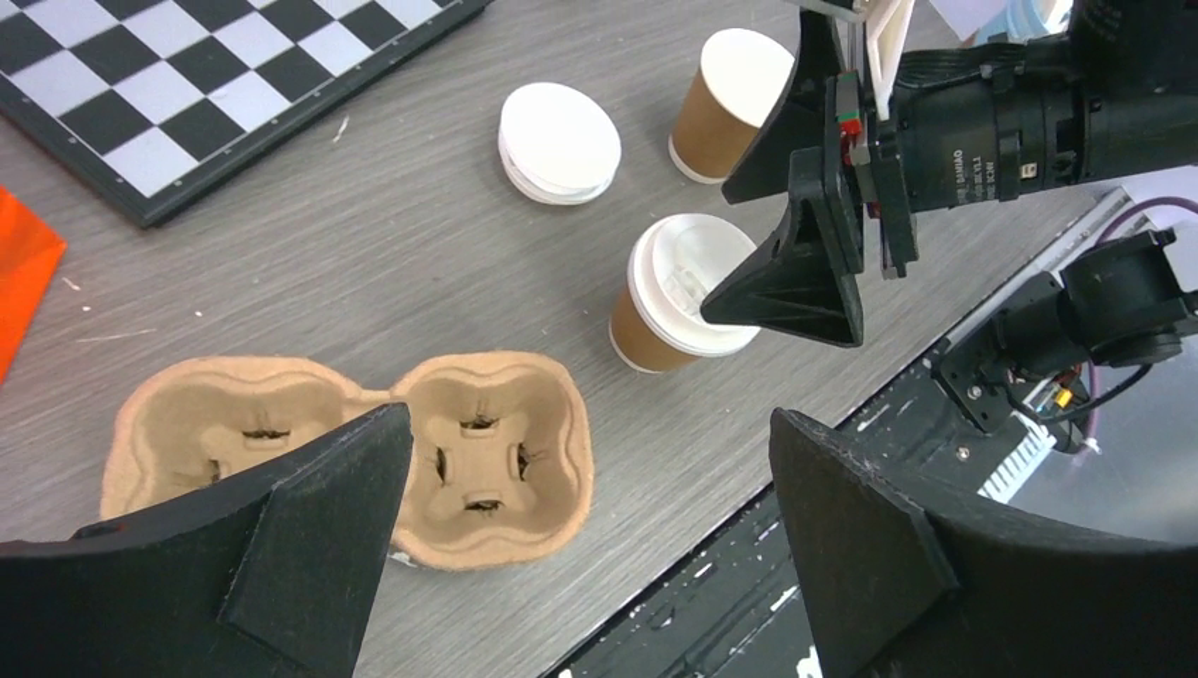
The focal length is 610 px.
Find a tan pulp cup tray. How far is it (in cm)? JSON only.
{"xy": [222, 413], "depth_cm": 29.4}
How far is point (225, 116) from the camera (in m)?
0.385
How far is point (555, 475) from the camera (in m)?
0.322
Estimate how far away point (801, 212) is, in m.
0.225
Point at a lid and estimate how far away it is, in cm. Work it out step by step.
Location: (560, 133)
Endpoints: (500, 118), (620, 157)
Size in pixels = √((620 − 500)² + (157 − 118)²) = 126 px
True size ≈ 9.1 cm
Distance from the camera = focal length × true size / size in pixels = 610 × 9.1 / 126 = 44.1 cm
